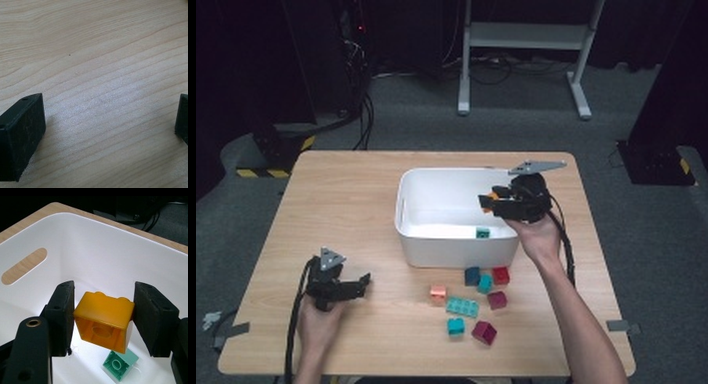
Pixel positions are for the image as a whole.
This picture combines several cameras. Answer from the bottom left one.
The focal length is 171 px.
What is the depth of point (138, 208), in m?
1.412
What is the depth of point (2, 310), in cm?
25.4
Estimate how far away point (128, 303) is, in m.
0.101
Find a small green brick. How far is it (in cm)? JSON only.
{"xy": [119, 363], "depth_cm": 23.8}
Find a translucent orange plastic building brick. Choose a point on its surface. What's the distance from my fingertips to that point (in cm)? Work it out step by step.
Where the fingertips would meet: pixel (103, 302), depth ~ 11.2 cm
Translucent orange plastic building brick: pixel (105, 320), depth ~ 9.5 cm
Forward = object depth - fingertip depth = 9.5 - 11.2 = -1.7 cm
Right of the fingertips ~ 0.0 cm
Down from the fingertips ~ 0.8 cm
Straight-line distance = sqrt(forward**2 + right**2 + down**2) = sqrt((-1.7)**2 + 0.0**2 + 0.8**2) = 1.9 cm
